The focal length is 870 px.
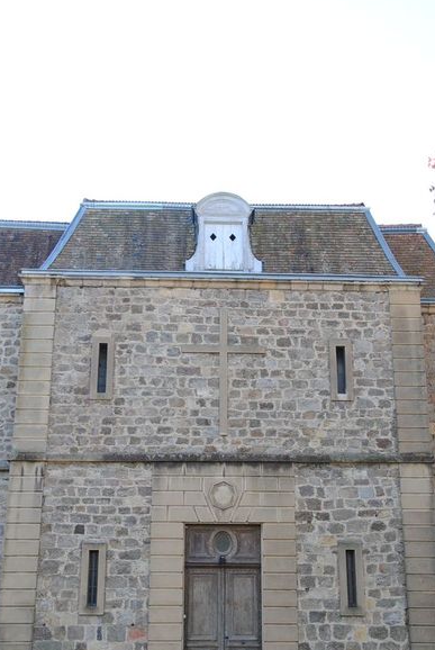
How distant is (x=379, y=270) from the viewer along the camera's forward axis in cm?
1614

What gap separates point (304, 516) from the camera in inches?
562

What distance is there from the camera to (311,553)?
1410cm

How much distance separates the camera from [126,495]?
46.9 ft

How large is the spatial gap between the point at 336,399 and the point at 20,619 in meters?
6.23

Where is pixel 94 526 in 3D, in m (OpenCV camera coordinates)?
(-1.99, 3.28, 14.13)

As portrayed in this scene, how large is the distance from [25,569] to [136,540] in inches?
71.2

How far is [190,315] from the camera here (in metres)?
15.3

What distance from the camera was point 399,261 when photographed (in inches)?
739

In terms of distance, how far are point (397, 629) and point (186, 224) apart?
841 cm

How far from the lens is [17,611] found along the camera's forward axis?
1360 cm

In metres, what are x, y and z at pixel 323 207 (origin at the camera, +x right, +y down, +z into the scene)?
(2.16, -2.40, 17.94)

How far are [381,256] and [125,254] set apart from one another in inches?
190

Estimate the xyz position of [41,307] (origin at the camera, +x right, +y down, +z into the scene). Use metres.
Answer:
(-3.08, -0.30, 15.25)

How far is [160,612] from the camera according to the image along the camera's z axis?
44.9 ft

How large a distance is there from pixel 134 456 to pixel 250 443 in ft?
6.38

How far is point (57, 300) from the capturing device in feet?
50.4

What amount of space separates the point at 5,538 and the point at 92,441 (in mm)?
2071
